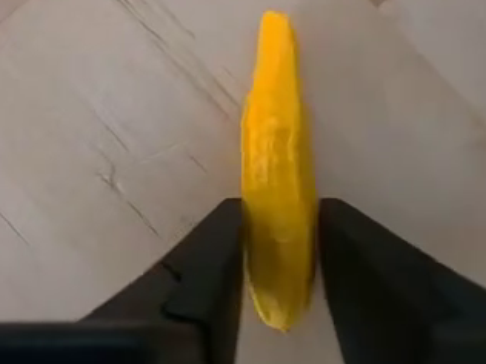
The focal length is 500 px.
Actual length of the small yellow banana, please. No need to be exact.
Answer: roughly 0.07 meters
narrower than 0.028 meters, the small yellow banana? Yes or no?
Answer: yes
